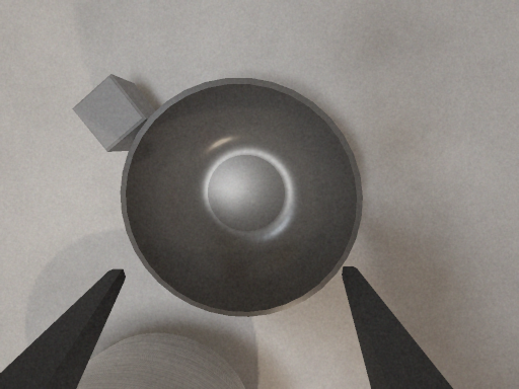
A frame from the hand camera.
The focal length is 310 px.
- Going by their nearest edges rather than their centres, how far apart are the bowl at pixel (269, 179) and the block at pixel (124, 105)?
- 0.3 in.
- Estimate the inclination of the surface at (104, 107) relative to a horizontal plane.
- 0°.
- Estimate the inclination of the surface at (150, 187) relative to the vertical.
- 33°.
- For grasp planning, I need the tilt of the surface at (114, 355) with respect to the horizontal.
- 78°.
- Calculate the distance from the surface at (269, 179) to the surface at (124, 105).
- 3.7 in.
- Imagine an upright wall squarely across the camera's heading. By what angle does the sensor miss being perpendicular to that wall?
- 10°.
